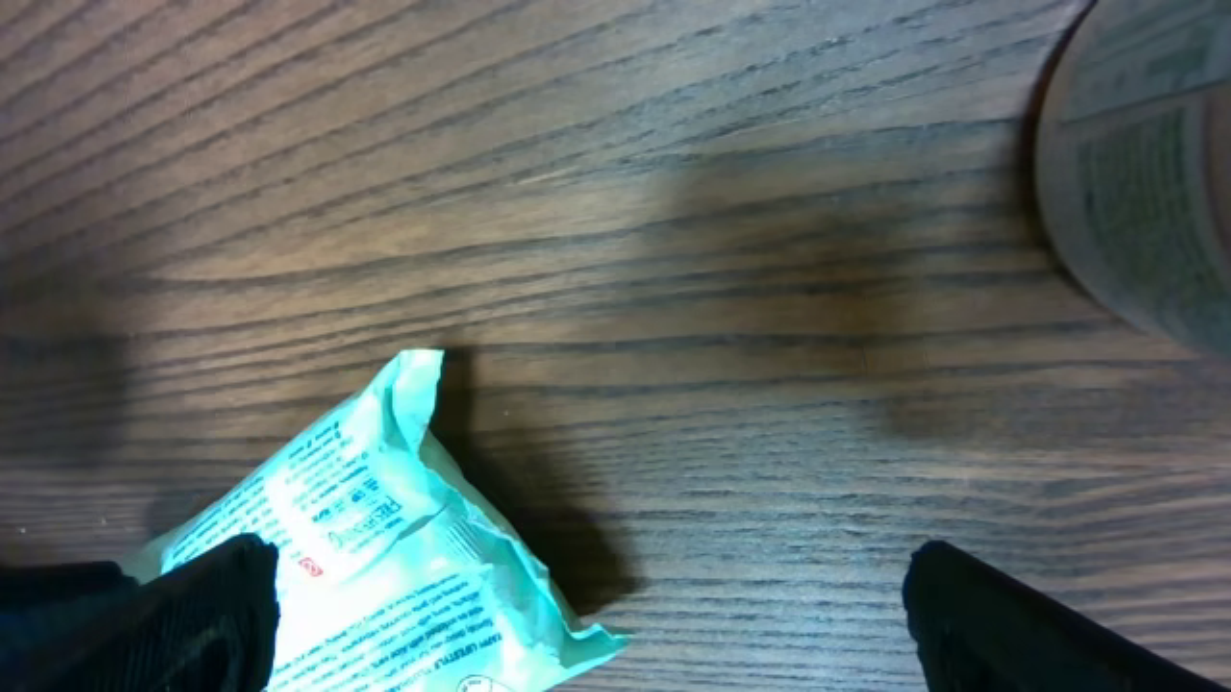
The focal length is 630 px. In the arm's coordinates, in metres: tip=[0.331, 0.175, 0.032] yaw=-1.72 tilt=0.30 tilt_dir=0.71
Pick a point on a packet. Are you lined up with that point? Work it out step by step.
Packet: pixel (420, 602)
Spot straight below the gripper: (654, 463)
Offset right in the image ≈ -0.044 m
Offset up in the image ≈ -0.027 m
Image right, in the arm's axes = (cos(yaw), sin(yaw)) = (cos(-1.72), sin(-1.72)) = (-0.149, -0.989)
Image up, in the arm's axes = (-sin(yaw), cos(yaw)) = (0.989, -0.149)
Move = offset right * image right + offset up * image up = -0.044 * (-0.149, -0.989) + (-0.027) * (0.989, -0.149) = (-0.020, 0.048) m
Goal = tip + move = (0.331, 0.175) + (-0.020, 0.048) = (0.311, 0.223) m
Length of the move = sqrt((-0.020)^2 + 0.048^2) = 0.052 m
Lined up (within 0.02 m)? 0.052 >= 0.02, so no
